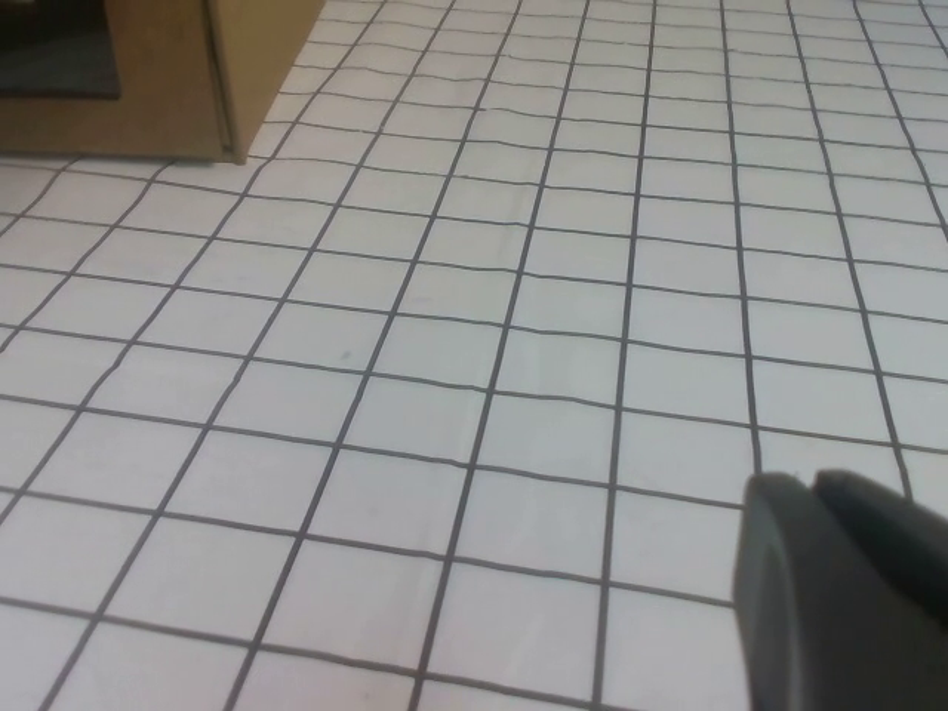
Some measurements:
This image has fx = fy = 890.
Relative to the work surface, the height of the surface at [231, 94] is 4 cm.
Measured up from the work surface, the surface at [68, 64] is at 5 cm.
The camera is 23 cm above the work surface.
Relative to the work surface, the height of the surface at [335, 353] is 0 cm.
